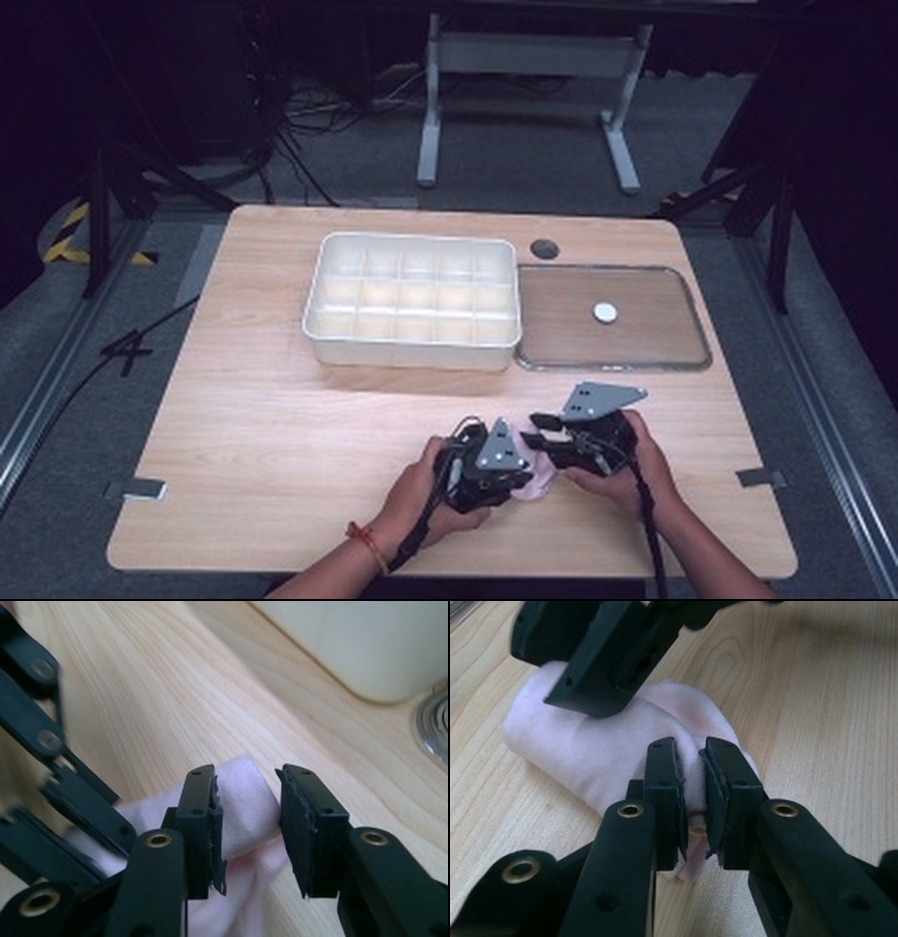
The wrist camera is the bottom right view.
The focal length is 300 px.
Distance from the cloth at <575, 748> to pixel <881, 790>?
12.4 centimetres

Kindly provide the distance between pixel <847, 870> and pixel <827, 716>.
11.3 centimetres

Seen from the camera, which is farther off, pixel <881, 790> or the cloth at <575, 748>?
pixel <881, 790>

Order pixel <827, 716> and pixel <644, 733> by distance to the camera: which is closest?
pixel <644, 733>

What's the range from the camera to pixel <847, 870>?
5.2 centimetres

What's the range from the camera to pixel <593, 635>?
7.9 centimetres

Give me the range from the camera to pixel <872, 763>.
13.5 centimetres

